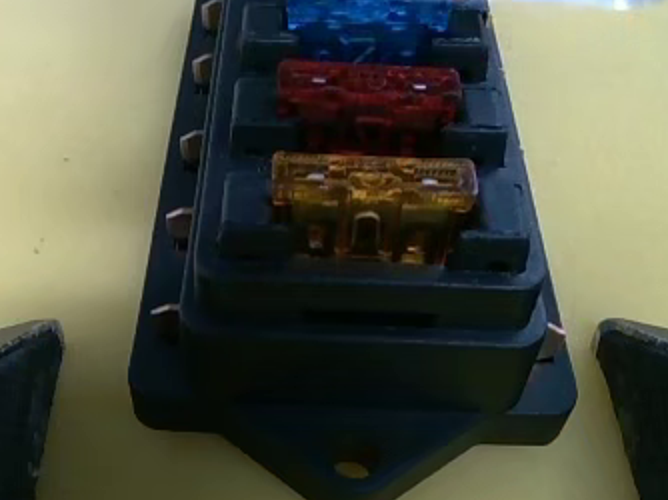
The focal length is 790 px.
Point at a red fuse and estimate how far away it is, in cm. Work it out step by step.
Pixel: (373, 111)
Edge pixels: (279, 104), (457, 114)
Apparent size = √((457 − 279)² + (114 − 104)²) = 178 px
Physical size ≈ 2.0 cm
Distance = focal length × physical size / apparent size = 790 × 2.0 / 178 = 8.9 cm
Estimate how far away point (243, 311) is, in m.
0.080
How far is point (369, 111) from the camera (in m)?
0.090
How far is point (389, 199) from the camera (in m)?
0.077
